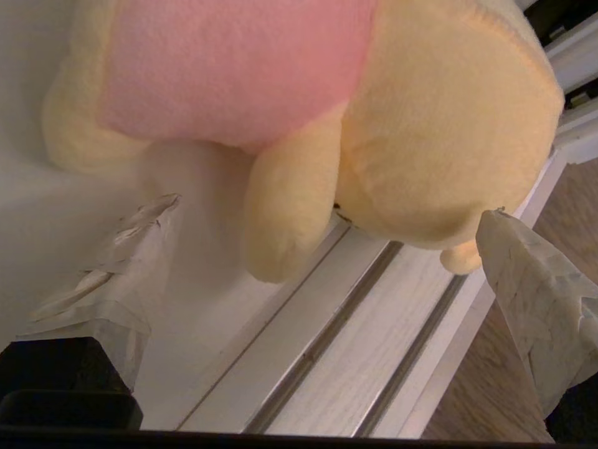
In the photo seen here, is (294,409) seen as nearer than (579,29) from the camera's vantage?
Yes

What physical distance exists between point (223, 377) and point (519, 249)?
106 millimetres

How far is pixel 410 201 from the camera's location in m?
0.131

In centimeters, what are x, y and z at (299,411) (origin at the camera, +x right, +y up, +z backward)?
(0.0, -7.2, -15.4)

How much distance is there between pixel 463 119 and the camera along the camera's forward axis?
12.5cm

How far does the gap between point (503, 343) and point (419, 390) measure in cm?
14.7

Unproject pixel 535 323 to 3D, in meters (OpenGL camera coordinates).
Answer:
(0.057, -0.024, -0.098)

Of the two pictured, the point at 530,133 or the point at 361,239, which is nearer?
the point at 530,133

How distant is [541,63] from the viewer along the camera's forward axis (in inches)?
5.32

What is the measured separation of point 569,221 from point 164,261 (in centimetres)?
38.4

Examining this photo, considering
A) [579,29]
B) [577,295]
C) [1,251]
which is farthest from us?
[579,29]

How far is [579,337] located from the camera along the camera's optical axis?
84 mm

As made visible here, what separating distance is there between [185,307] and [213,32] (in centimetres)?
9.2

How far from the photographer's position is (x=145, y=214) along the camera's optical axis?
4.71 inches

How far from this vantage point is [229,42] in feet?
0.316

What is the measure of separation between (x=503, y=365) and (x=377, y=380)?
0.548 ft

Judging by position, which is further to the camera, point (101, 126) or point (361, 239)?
point (361, 239)

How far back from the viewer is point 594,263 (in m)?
0.369

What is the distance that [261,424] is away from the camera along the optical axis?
0.147m

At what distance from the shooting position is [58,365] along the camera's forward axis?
73 mm

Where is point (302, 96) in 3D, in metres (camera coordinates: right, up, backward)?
(0.001, 0.034, -0.110)

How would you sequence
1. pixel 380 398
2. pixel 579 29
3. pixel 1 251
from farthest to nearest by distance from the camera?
1. pixel 579 29
2. pixel 380 398
3. pixel 1 251
